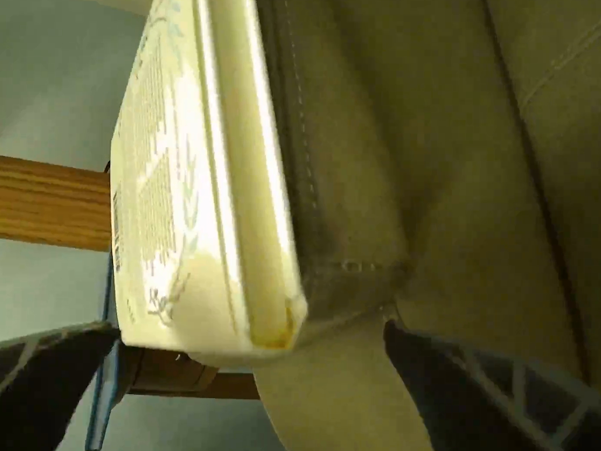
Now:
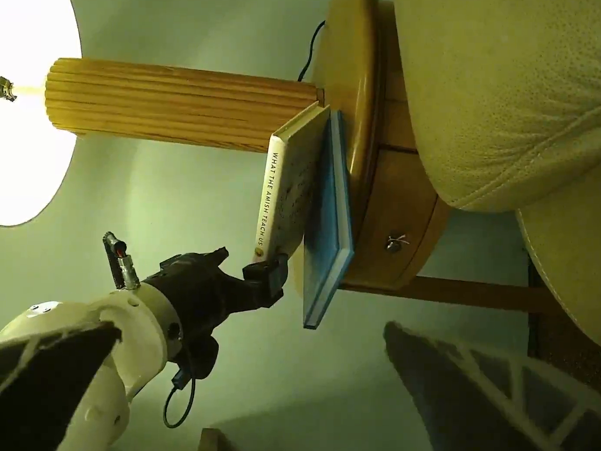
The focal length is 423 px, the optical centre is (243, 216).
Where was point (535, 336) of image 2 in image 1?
hidden
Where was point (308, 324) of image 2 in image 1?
[91, 448]
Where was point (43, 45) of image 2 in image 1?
out of view
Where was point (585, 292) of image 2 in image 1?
out of view
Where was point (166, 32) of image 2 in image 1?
out of view
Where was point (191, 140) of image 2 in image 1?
out of view
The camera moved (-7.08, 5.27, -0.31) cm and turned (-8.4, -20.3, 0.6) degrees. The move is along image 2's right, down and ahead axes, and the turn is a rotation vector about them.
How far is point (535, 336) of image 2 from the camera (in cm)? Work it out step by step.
Same point in image 1: hidden, so can't triangulate
Depth by eye ≈ 94.5 cm
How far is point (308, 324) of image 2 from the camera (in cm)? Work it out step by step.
Same point in image 1: (91, 448)
Lens distortion: too large to triangulate
Depth by eye ≈ 48.3 cm
